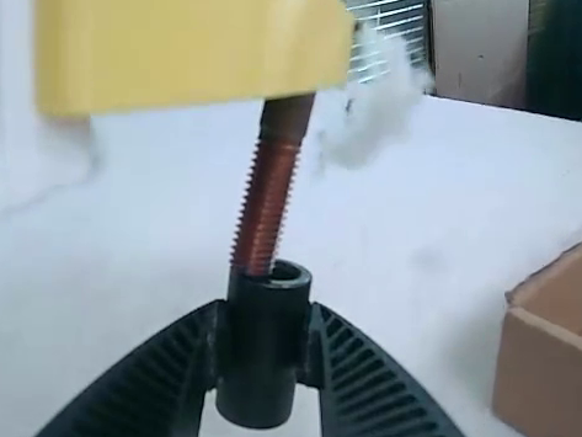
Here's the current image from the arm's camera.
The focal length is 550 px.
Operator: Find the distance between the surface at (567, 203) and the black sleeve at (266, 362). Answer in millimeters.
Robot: 235 mm.
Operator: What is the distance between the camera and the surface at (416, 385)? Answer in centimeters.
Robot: 9.9 cm.
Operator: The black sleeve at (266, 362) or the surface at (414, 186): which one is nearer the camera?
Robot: The black sleeve at (266, 362).
